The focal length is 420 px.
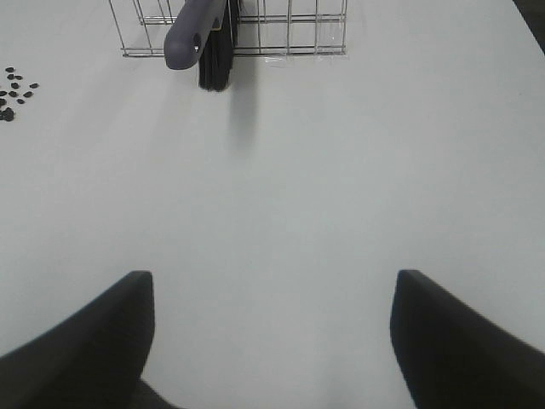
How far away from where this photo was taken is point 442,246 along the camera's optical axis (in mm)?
381

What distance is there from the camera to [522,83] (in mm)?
520

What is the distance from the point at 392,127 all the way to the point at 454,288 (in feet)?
0.640

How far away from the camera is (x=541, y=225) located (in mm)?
393

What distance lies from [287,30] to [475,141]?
0.920 feet

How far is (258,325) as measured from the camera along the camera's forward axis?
0.340 meters

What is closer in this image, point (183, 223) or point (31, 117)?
point (183, 223)

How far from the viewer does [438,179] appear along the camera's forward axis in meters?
0.429

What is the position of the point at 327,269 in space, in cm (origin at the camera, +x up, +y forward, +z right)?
(-6.9, 36.9, 4.7)

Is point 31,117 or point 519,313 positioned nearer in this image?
point 519,313

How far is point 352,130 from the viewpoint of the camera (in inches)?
18.74

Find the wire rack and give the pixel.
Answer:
(256,25)

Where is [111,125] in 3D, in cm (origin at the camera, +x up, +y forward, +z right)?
(7.3, 48.7, -18.3)

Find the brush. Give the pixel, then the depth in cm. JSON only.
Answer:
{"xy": [205, 29], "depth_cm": 39.0}

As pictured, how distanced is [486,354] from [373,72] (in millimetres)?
504

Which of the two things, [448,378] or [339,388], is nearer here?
[448,378]

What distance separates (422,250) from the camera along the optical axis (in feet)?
1.241

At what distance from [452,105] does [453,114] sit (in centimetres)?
1.7

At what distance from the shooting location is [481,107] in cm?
49.4
